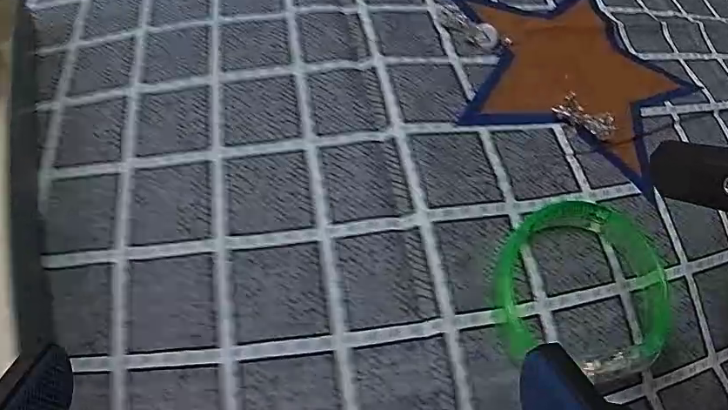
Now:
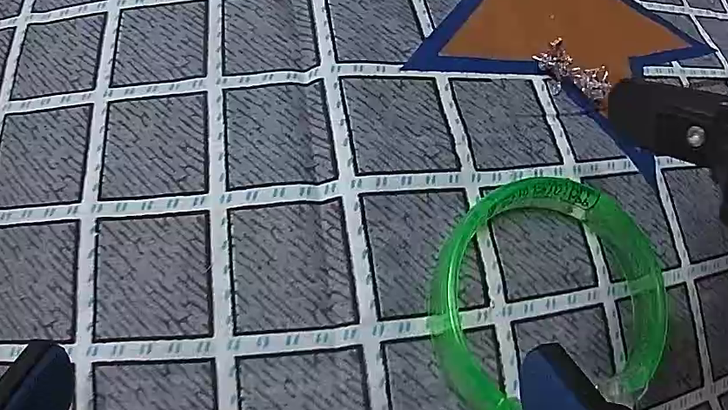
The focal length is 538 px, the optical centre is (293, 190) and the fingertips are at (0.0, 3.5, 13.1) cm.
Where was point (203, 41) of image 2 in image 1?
[295, 108]
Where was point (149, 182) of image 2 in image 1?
[268, 220]
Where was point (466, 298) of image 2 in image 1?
[517, 295]
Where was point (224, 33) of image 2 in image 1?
[312, 102]
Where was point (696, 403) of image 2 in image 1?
[702, 369]
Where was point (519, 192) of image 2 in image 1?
[550, 214]
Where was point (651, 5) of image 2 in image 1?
[646, 56]
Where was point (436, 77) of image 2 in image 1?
[479, 130]
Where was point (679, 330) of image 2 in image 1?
[683, 313]
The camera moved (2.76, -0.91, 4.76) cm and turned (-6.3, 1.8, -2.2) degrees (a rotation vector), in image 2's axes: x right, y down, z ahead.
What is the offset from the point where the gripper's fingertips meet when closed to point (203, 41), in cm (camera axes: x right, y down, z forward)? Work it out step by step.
Match in image 1: (295, 108)
Lens distortion: small
Corrected for the turn = (295, 108) rotated by (6.3, -1.8, 2.2) degrees = (282, 46)
Disparity in x = 282 - 203 = 79 px
Pixels from centre = 282 - 293 = -11 px
Depth = (focal length · move right - pixels from centre · move ahead) / disparity = (538 · 2.76 - (-11) · 4.76) / 79 = (1484.88 - (-52.36)) / 79 = 1537.24 / 79 = 19.5 cm
Right of the camera ≈ -3.4 cm
Down from the camera ≈ -5.6 cm
From the fingertips = (right, down, depth) - fingertips = (-3.4, -5.6, 19.5) - (0.0, 3.5, 13.1) = (-3.4, -9.1, 6.4) cm
Would the fingertips close on that exact spot? no
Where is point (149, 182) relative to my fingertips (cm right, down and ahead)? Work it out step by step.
Match in image 1: (268, 220)
Lens distortion: small
Corrected for the turn = (268, 220) rotated by (6.3, -1.8, 2.2) degrees = (251, 159)
Disparity in x = 251 - 149 = 102 px
Pixels from centre = 251 - 293 = -42 px
Depth = (focal length · move right - pixels from centre · move ahead) / disparity = (538 · 2.76 - (-42) · 4.76) / 102 = (1484.88 - (-199.92)) / 102 = 1684.8 / 102 = 16.5 cm
Right of the camera = (x - centre x) · depth / focal length = (149 - 293) · 16.5 / 538 = -4.4 cm
Down from the camera = (y - centre y) · depth / focal length = (182 - 190) · 16.5 / 538 = -0.2 cm
From the fingertips = (right, down, depth) - fingertips = (-4.4, -0.2, 16.5) - (0.0, 3.5, 13.1) = (-4.4, -3.7, 3.4) cm
Would the fingertips close on that exact spot? no
